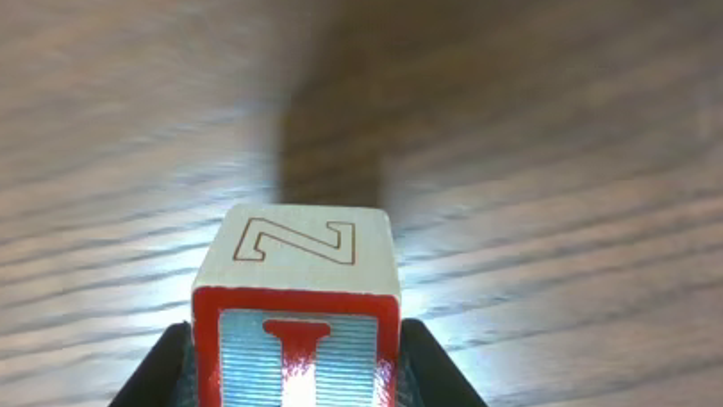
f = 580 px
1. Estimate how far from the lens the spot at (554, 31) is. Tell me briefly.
The distance between the lens and the spot at (554, 31) is 114 mm.
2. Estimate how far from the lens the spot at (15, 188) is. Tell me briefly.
The distance between the lens and the spot at (15, 188) is 131 mm.
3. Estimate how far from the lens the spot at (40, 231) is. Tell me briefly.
The distance between the lens and the spot at (40, 231) is 135 mm.
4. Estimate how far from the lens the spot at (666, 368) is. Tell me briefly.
The distance between the lens and the spot at (666, 368) is 137 mm.
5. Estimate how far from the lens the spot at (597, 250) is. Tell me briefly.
The distance between the lens and the spot at (597, 250) is 129 mm.
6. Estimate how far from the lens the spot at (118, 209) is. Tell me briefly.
The distance between the lens and the spot at (118, 209) is 132 mm.
